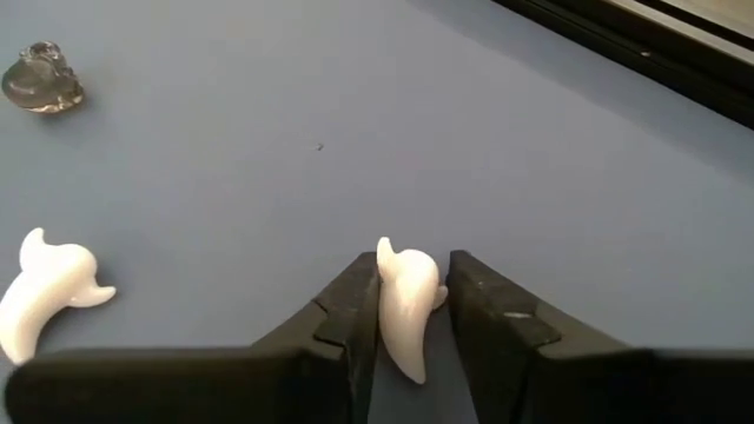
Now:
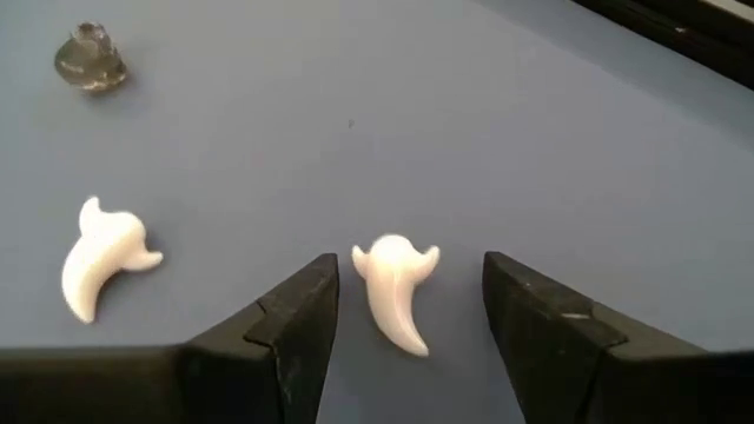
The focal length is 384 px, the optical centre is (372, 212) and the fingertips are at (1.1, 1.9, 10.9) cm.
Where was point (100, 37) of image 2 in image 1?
[54, 57]
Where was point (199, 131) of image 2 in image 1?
[162, 154]
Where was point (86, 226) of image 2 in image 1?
[27, 261]
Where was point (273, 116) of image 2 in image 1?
[243, 134]
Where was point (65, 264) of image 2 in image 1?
[2, 302]
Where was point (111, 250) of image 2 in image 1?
[57, 285]
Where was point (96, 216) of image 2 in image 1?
[39, 249]
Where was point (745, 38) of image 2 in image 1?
[705, 61]
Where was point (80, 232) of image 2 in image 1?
[20, 268]
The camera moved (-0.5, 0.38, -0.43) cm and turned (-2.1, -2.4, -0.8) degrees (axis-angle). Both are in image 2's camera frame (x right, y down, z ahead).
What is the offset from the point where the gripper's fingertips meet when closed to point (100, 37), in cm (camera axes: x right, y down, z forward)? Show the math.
Same point in image 1: (54, 57)
Lens distortion: small
Without the rotation = (54, 57) rotated by (2.1, 2.4, 0.8) degrees = (78, 42)
Shift in x = 78 - 100 = -22 px
Pixels from centre = 78 - 372 = -294 px
Depth = (focal length * move right - pixels from centre * move ahead) / shift = (384 * (-0.5) - (-294) * (-0.43)) / (-22) = (-192 - 126.42) / (-22) = -318.42 / (-22) = 14.5 cm
Right of the camera ~ -10.4 cm
Down from the camera ~ -6.7 cm
From the fingertips = (right, down, depth) - fingertips = (-10.4, -6.7, 14.5) - (1.1, 1.9, 10.9) = (-11.5, -8.6, 3.6) cm
Would closing now pinch that exact spot? no
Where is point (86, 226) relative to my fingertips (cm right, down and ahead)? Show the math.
Same point in image 1: (27, 261)
Lens distortion: small
Without the rotation = (27, 261) rotated by (2.1, 2.4, 0.8) degrees = (56, 241)
Shift in x = 56 - 86 = -30 px
Pixels from centre = 56 - 372 = -316 px
Depth = (focal length * move right - pixels from centre * move ahead) / shift = (384 * (-0.5) - (-316) * (-0.43)) / (-30) = (-192 - 135.88) / (-30) = -327.88 / (-30) = 10.9 cm
Right of the camera = (x - centre x) * depth / focal length = (86 - 372) * 10.9 / 384 = -8.1 cm
Down from the camera = (y - centre y) * depth / focal length = (226 - 212) * 10.9 / 384 = 0.4 cm
From the fingertips = (right, down, depth) - fingertips = (-8.1, 0.4, 10.9) - (1.1, 1.9, 10.9) = (-9.2, -1.5, 0.0) cm
Would closing now pinch that exact spot? no
